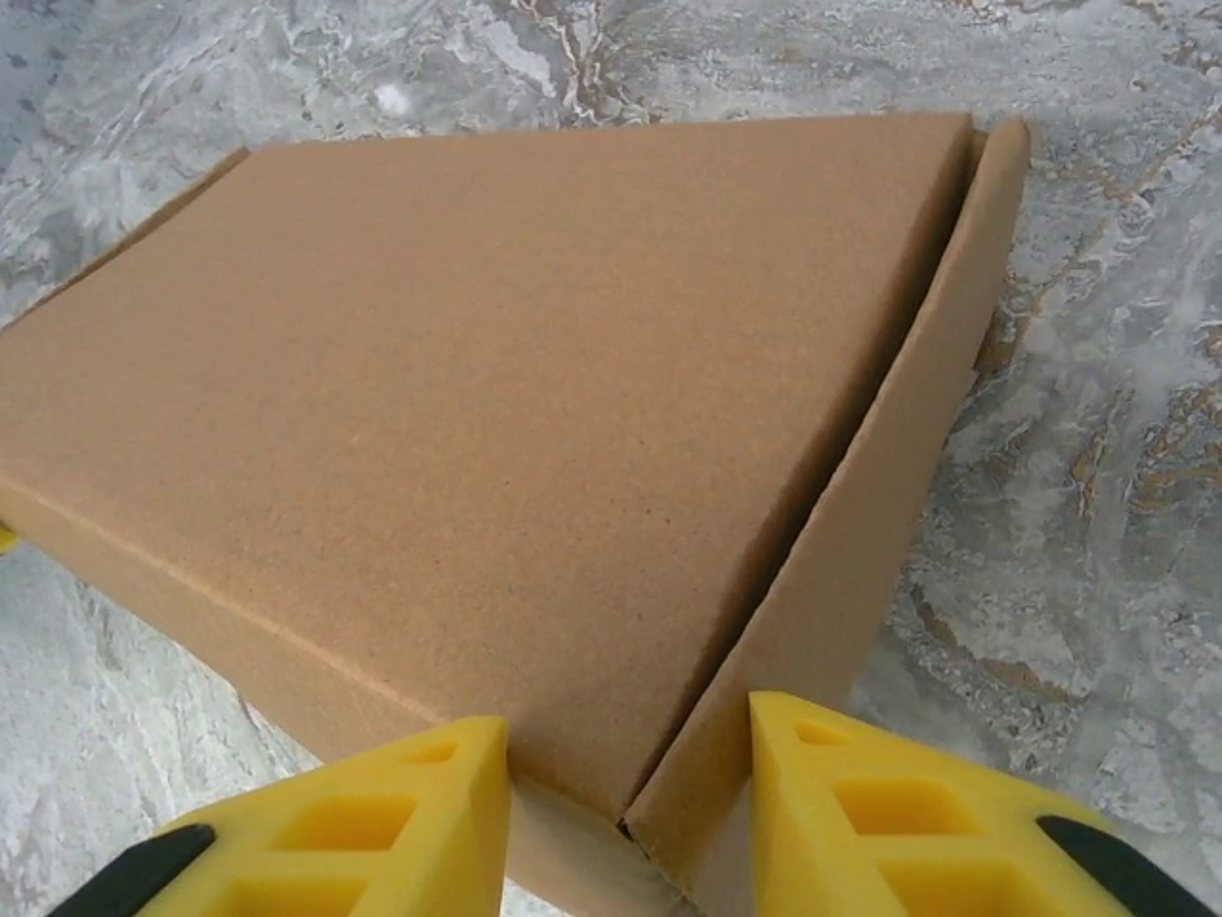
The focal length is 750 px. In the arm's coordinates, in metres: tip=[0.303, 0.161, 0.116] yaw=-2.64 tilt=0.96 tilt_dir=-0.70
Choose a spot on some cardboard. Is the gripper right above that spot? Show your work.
Cardboard: at (548, 430)
Going straight down, the gripper lands at: (622, 741)
Offset right in the image ≈ -0.018 m
Offset up in the image ≈ 0.052 m
Image right, in the arm's axes = (cos(yaw), sin(yaw)) = (cos(-2.64), sin(-2.64)) = (-0.877, -0.481)
Image up, in the arm's axes = (-sin(yaw), cos(yaw)) = (0.481, -0.877)
Move = offset right · image right + offset up · image up = -0.018 · (-0.877, -0.481) + 0.052 · (0.481, -0.877) = (0.041, -0.037) m
New position = tip + move = (0.303, 0.161) + (0.041, -0.037) = (0.344, 0.124) m
Distance to move = √(0.041² + (-0.037)²) = 0.055 m
Lined up (within 0.02 m)? 0.055 ≥ 0.02, so no
